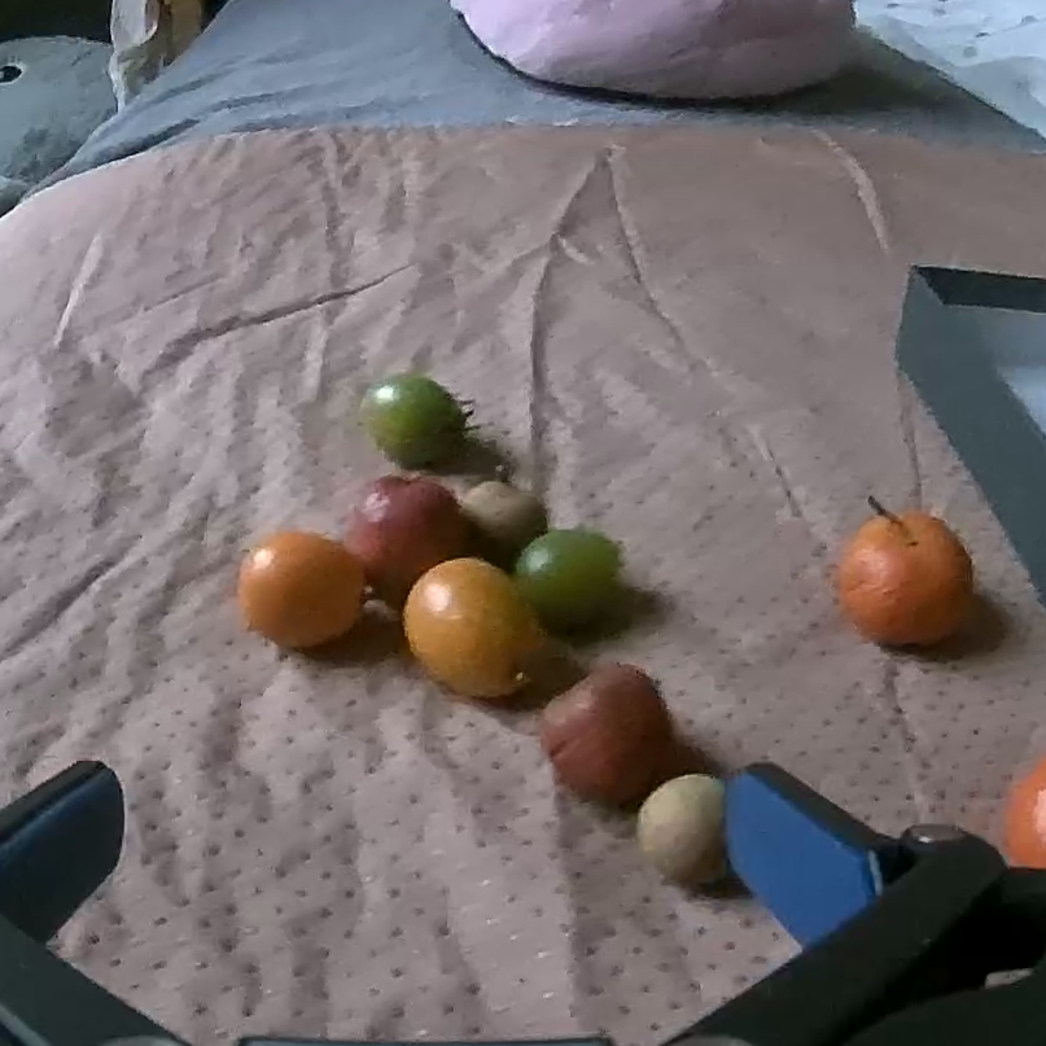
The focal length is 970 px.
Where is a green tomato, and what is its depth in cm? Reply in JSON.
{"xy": [411, 416], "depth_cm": 32.3}
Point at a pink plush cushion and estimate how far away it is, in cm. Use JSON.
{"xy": [657, 14], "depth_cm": 59.9}
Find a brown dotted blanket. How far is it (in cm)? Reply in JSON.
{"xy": [171, 358], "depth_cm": 38.3}
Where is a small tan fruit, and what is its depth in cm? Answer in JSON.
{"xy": [683, 831], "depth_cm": 19.8}
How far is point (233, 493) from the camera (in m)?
0.320
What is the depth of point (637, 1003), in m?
0.178
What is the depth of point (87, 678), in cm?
25.3
